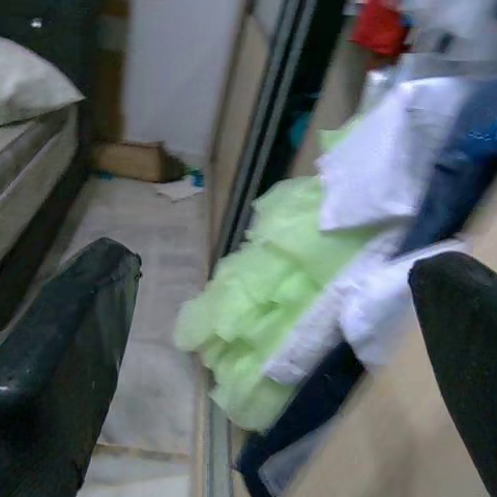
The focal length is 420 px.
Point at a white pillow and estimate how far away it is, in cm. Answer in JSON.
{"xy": [376, 175], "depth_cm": 51.9}
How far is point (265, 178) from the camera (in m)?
1.02
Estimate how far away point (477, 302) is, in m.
0.08
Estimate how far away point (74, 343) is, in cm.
6.4
